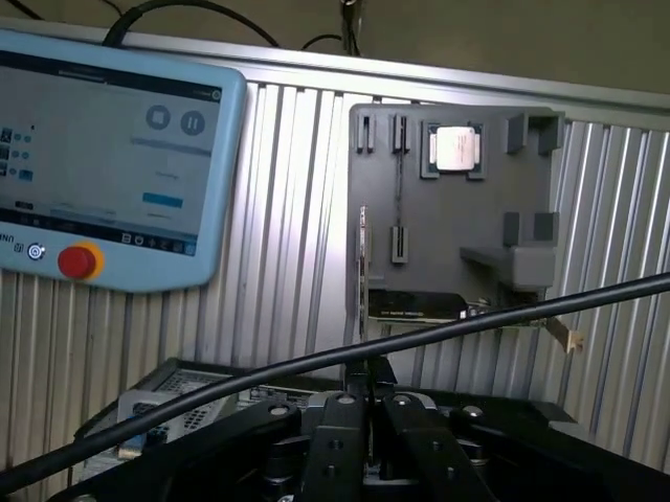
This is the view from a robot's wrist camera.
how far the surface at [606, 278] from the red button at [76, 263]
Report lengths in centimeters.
53.1
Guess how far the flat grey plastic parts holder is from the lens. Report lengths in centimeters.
41.8
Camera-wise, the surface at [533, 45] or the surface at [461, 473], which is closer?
surface at [461, 473]
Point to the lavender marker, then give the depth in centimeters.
lavender marker not found
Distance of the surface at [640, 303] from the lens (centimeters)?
43.6
